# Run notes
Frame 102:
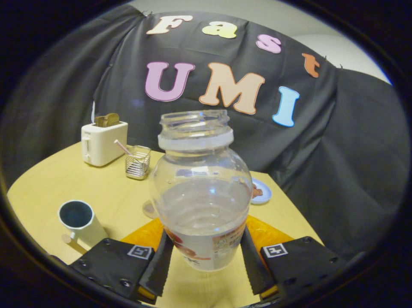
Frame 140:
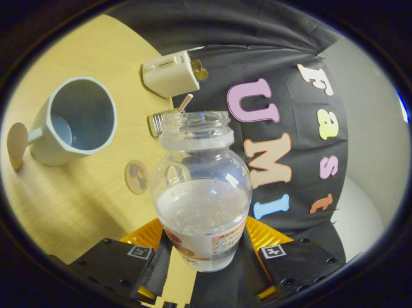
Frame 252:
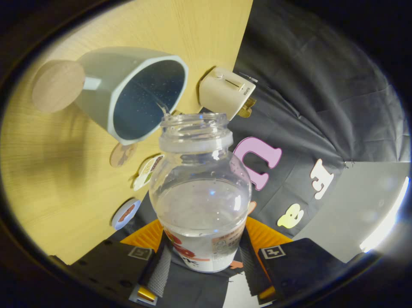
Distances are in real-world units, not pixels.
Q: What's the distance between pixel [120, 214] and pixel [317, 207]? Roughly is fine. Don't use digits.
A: one hundred forty-one centimetres
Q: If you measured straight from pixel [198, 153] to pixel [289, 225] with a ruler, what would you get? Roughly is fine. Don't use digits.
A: one hundred twenty-three centimetres
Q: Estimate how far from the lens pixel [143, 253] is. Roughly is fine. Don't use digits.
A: six centimetres
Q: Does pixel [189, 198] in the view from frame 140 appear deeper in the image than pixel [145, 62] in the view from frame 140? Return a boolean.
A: false
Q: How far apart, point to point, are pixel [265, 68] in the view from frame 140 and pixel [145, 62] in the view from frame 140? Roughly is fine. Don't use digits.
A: seventy-eight centimetres
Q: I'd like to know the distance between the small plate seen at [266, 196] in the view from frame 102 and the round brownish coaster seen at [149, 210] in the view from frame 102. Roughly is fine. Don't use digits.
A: forty-three centimetres
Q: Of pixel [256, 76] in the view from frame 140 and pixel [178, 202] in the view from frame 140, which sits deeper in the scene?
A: pixel [256, 76] in the view from frame 140
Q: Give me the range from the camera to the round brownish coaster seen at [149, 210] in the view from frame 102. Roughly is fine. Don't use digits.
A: thirty centimetres
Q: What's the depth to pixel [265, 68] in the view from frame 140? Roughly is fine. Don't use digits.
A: seventy-one centimetres
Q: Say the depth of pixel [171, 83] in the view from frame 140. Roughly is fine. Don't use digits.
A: thirty-nine centimetres
